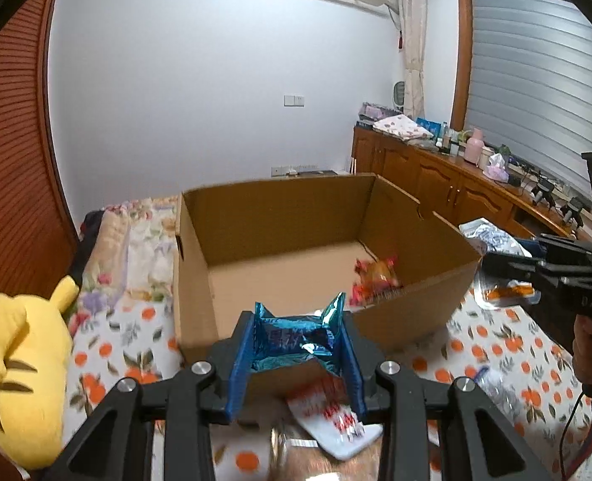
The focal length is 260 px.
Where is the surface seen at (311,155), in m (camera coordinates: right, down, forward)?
(0.131, -0.737, 2.155)

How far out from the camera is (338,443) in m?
0.160

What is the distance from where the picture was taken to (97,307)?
495 mm

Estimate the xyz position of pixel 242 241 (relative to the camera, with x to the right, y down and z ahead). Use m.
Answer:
(-0.079, 0.002, 0.375)

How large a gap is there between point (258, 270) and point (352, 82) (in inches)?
83.53

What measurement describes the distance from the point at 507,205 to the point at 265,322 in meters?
1.417

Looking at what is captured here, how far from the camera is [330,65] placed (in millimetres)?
1736

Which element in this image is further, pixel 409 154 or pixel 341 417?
pixel 409 154

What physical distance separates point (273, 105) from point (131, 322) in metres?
1.905

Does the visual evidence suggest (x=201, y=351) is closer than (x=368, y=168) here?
Yes

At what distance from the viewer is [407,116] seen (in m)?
1.781

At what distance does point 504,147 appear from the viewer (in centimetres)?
112.8

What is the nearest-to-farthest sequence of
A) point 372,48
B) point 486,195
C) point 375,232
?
point 375,232, point 486,195, point 372,48

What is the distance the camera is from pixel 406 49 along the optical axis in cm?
152.0

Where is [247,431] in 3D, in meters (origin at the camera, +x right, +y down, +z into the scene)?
(-0.044, 0.172, 0.184)

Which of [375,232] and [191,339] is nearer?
[191,339]

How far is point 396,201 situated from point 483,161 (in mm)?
1424

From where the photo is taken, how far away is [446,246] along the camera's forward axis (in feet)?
0.929

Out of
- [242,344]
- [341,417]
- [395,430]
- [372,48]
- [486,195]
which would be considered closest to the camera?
[395,430]

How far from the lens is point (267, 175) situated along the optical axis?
211.2 centimetres

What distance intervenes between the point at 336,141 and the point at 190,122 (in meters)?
1.236

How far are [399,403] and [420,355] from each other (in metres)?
0.250

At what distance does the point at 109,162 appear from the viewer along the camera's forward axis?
1506 mm
